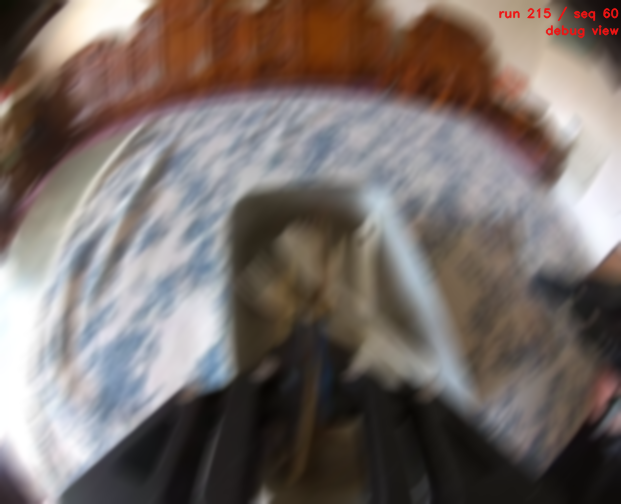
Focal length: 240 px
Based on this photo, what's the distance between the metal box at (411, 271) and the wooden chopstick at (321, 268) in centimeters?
6.7

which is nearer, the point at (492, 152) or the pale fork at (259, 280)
pale fork at (259, 280)

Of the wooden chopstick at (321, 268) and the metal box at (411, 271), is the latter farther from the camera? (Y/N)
N

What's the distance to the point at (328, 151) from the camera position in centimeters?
31.1

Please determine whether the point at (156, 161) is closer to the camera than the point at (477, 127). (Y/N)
Y

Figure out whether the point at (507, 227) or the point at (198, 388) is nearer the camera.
point at (198, 388)

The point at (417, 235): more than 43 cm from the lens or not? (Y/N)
N

